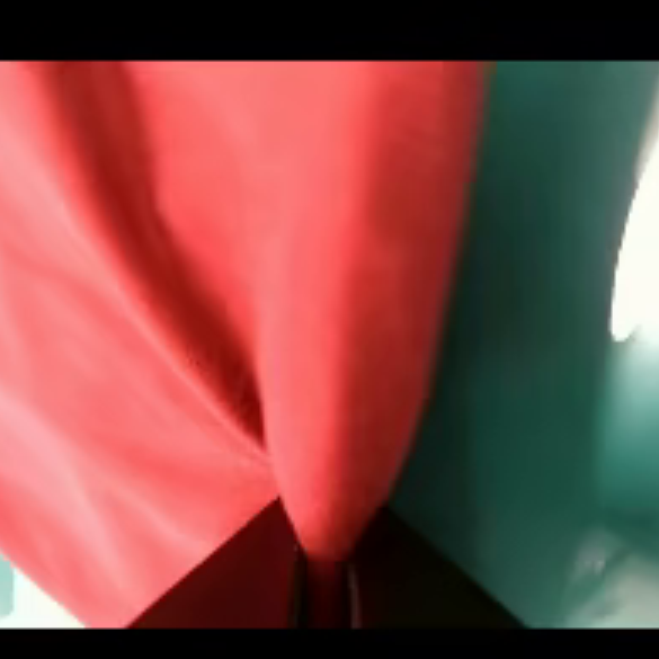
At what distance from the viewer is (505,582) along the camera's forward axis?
0.407ft

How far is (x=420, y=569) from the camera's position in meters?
0.120

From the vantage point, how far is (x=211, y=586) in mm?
110

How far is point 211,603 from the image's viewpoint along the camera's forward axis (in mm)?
106

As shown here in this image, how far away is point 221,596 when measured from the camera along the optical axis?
108 mm

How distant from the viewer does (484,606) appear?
110 mm

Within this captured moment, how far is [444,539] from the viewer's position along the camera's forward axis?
13.0 cm
